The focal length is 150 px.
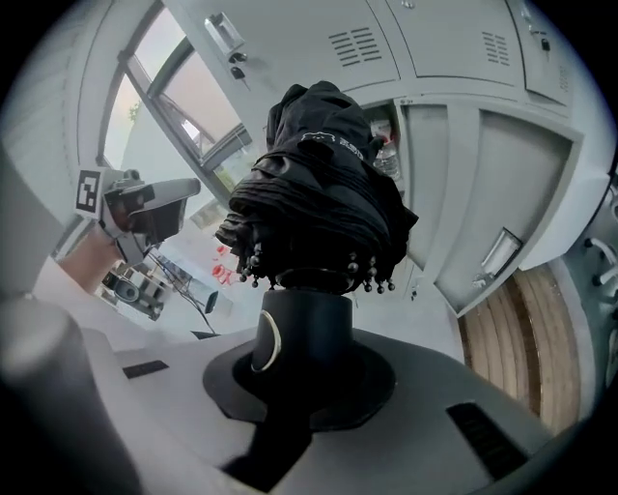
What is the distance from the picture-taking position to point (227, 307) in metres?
1.21

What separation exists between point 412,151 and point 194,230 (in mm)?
1375

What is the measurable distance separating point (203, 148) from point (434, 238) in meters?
1.60

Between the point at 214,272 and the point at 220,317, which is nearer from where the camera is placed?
the point at 214,272

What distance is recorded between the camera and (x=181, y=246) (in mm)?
894

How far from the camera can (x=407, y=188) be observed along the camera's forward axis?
0.28 m

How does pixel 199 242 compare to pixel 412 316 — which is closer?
pixel 412 316

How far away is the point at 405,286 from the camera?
0.60 metres

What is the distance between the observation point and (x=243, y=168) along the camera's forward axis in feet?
3.56

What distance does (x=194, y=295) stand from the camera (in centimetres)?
147.8

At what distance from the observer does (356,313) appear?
853mm

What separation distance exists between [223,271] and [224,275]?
0.137 feet

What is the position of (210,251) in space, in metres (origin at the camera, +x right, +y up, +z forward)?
(-0.828, -0.043, 1.099)

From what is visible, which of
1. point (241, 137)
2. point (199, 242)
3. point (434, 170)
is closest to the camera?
point (434, 170)

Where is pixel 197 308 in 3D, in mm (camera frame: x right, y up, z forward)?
(-1349, -757, 1453)

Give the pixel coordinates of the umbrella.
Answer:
(324, 192)

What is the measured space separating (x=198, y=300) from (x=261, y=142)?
1.93 meters

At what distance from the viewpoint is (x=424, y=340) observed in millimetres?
592
